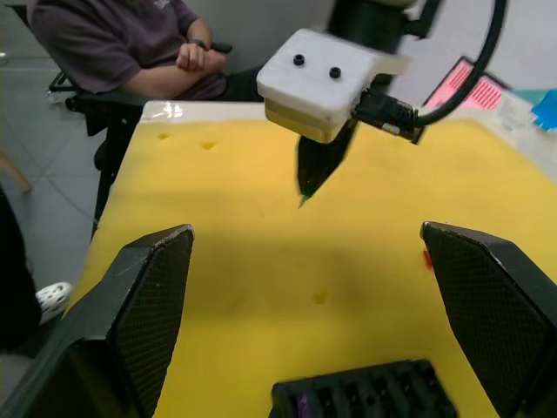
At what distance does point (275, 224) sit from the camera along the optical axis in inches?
12.64

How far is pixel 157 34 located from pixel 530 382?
112.6 cm

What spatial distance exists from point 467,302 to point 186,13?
123.9 cm

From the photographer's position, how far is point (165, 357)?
7.7 cm

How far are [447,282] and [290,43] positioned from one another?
13.0 cm

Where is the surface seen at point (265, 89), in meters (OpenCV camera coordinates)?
(-0.006, -0.054, 0.155)

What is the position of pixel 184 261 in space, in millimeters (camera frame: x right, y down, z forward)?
(-27, 15, 96)

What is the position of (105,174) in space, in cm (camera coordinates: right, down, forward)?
(-52.6, -9.9, 102.5)

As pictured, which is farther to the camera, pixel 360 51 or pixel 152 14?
pixel 152 14

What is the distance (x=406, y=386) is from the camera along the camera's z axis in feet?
0.616

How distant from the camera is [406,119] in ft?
0.554

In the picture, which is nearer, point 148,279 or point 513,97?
point 148,279

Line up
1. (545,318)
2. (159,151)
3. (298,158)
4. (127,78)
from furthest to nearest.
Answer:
1. (127,78)
2. (159,151)
3. (298,158)
4. (545,318)

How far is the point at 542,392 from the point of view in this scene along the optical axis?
62mm

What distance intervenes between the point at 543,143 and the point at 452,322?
0.508 metres

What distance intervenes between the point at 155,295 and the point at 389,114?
0.459 ft

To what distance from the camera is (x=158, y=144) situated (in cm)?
41.5

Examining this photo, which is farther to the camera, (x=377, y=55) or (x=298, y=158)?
(x=298, y=158)

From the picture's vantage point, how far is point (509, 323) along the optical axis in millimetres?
66

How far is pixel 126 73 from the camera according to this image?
0.886 metres

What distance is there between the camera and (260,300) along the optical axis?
256mm

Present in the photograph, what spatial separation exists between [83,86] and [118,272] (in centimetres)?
100.1

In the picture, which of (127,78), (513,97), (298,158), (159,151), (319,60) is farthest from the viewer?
(127,78)
